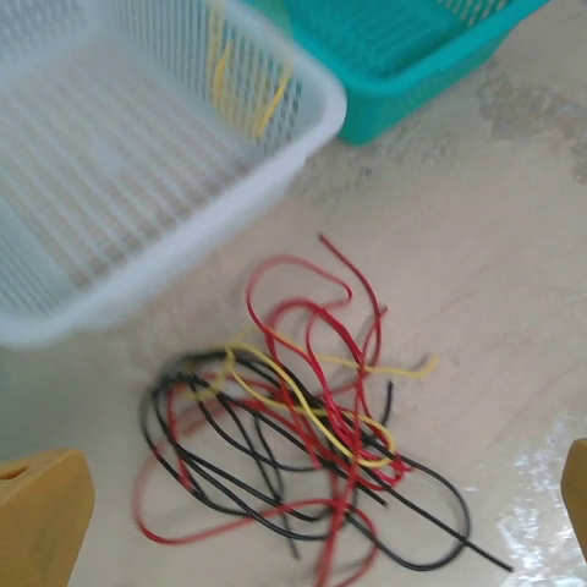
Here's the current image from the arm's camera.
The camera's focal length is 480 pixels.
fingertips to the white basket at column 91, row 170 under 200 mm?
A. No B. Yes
A

